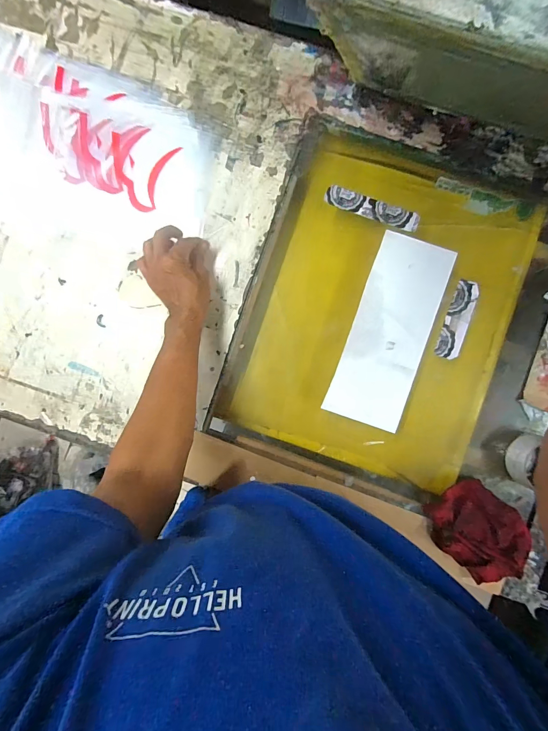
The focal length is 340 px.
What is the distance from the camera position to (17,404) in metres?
0.559

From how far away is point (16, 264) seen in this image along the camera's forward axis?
562mm

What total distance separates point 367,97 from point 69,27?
0.477 metres

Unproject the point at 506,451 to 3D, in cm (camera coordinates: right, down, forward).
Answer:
(36.1, 13.5, 50.8)

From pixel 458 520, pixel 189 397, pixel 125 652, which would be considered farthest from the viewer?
pixel 458 520

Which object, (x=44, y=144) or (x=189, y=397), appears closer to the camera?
(x=189, y=397)

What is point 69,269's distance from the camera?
21.98 inches

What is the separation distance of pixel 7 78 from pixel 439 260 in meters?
0.702

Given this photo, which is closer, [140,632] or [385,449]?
[140,632]

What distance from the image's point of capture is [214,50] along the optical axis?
541mm

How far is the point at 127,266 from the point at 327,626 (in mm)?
544

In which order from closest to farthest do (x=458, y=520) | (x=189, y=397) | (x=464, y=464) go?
(x=189, y=397)
(x=458, y=520)
(x=464, y=464)

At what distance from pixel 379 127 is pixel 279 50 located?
19.4 cm

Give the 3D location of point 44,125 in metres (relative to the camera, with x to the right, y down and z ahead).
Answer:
(-0.353, -0.368, 0.544)

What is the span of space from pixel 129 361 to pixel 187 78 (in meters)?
0.453

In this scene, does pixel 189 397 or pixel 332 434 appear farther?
pixel 332 434

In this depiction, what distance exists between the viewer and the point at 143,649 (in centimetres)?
16.5

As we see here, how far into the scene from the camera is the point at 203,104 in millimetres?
545

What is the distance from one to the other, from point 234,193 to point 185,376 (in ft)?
1.006

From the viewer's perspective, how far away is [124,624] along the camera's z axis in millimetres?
178

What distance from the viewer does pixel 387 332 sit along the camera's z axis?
526 mm

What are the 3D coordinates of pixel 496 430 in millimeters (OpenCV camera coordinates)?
(354, 105, 522)

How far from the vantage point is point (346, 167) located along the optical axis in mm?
576
